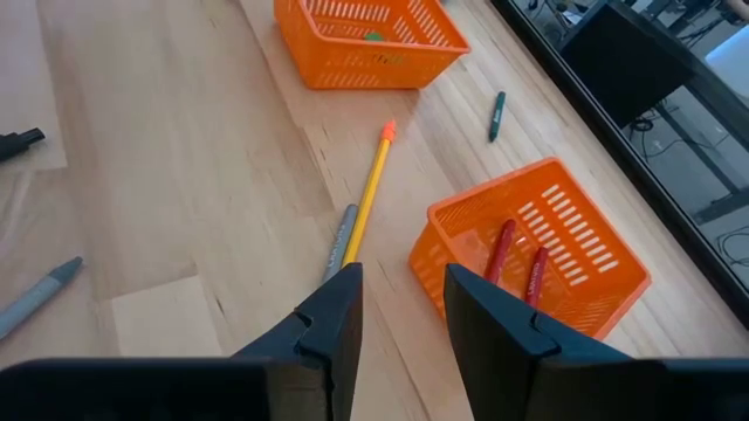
quick check: the yellow pencil at (365, 205) left or right of the tool tip
=> Left
How far does the TCP still need to travel forward to reach the level of the yellow pencil at (365, 205), in centimeters?
=> About 15.4 centimeters
